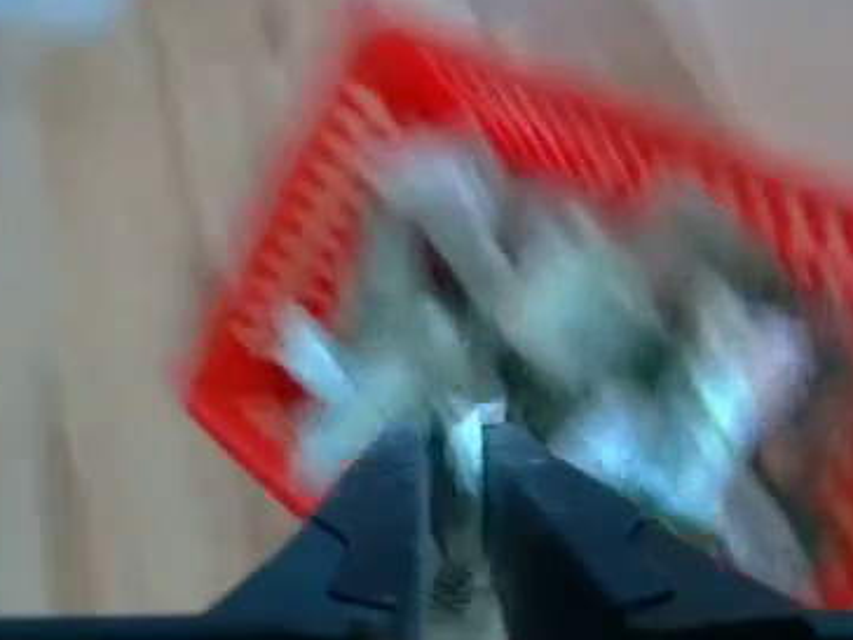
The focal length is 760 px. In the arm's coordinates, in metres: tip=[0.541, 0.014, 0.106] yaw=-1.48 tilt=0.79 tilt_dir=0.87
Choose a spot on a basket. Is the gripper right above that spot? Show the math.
Basket: at (612, 366)
Spot straight below the gripper: (605, 449)
Error right in the picture ≈ 0.001 m
Error up in the picture ≈ 0.017 m
Picture right, in the arm's axes = (cos(yaw), sin(yaw)) = (cos(-1.48), sin(-1.48)) = (0.091, -0.996)
Picture up, in the arm's axes = (-sin(yaw), cos(yaw)) = (0.996, 0.091)
Move = error right · picture right + error up · picture up = 0.001 · (0.091, -0.996) + 0.017 · (0.996, 0.091) = (0.017, 0.001) m
New position = tip + move = (0.541, 0.014) + (0.017, 0.001) = (0.558, 0.015) m
Length of the move = √(0.017² + 0.001²) = 0.017 m
Lined up (within 0.02 m)? 0.017 < 0.02, so yes
